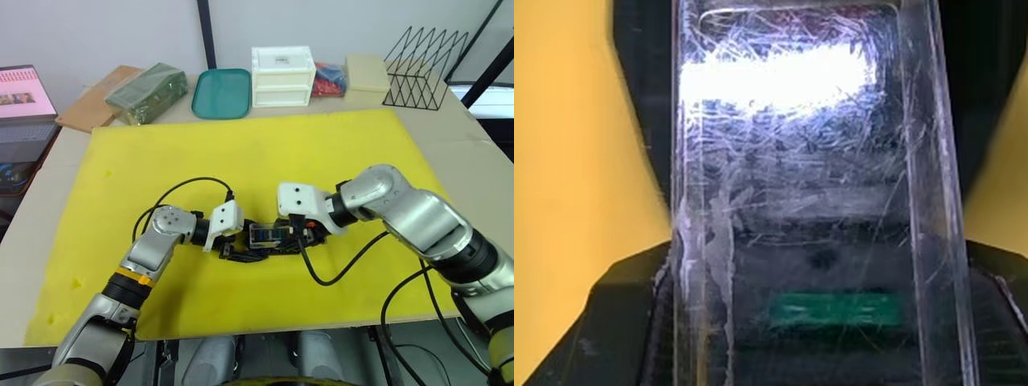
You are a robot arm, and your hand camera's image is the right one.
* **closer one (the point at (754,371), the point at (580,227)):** the point at (754,371)
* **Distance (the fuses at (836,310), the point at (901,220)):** 0.016 meters
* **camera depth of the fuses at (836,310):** 0.091 meters
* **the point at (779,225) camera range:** 0.094 meters
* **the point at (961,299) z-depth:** 0.088 meters
